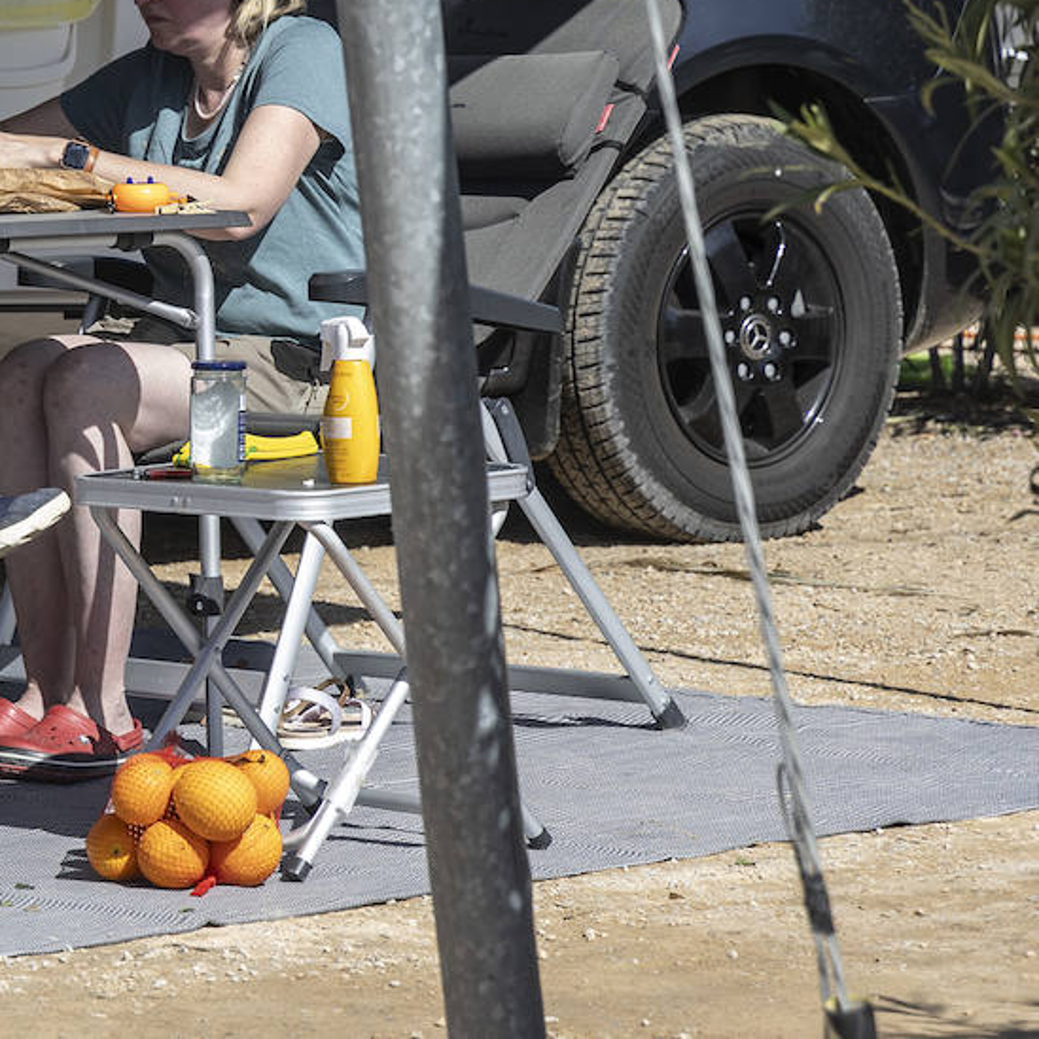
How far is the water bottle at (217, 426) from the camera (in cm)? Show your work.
Edges: (218, 360), (215, 478)
Actual size ≈ 14.9 cm
Apparent size = √((218 − 215)² + (478 − 360)²) = 118 px
Focal length ≈ 6600 px
Distance from the camera = focal length × actual size / apparent size = 6600 × 14.9 / 118 = 833.4 cm
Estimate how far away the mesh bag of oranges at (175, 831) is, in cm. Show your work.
Edges: (84, 841), (284, 841)
Actual size ≈ 23.6 cm
Apparent size = 284 − 84 = 200 px
Distance from the camera = focal length × actual size / apparent size = 6600 × 23.6 / 200 = 778.8 cm
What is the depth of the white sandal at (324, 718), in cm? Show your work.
Edges: (279, 715), (370, 714)
Actual size ≈ 12.9 cm
Apparent size = √((370 − 279)² + (715 − 714)²) = 91 px
Distance from the camera = focal length × actual size / apparent size = 6600 × 12.9 / 91 = 935.6 cm
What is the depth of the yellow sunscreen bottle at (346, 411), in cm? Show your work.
Edges: (350, 316), (350, 485)
Actual size ≈ 20.8 cm
Apparent size = 485 − 316 = 169 px
Distance from the camera = focal length × actual size / apparent size = 6600 × 20.8 / 169 = 812.3 cm
